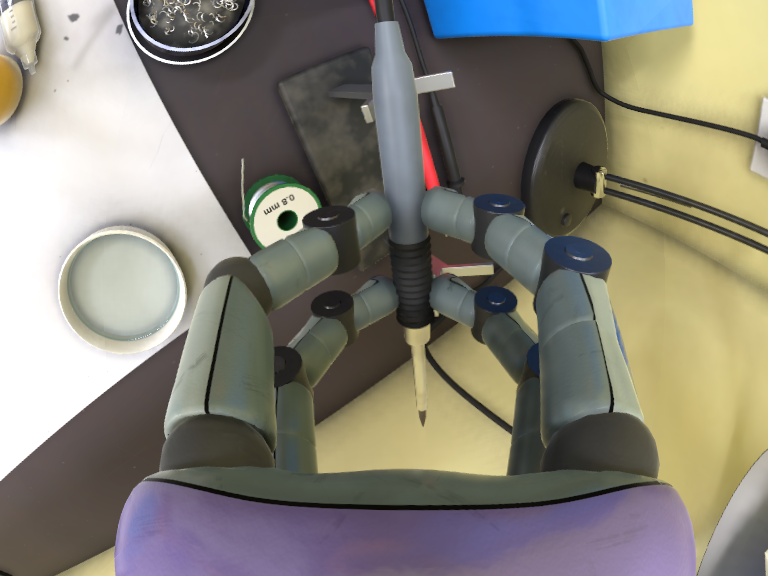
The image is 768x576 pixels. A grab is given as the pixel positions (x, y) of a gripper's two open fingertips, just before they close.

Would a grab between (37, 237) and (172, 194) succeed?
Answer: No

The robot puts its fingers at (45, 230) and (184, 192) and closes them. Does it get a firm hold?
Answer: No

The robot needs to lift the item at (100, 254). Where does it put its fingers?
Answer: [[58, 270], [189, 295]]

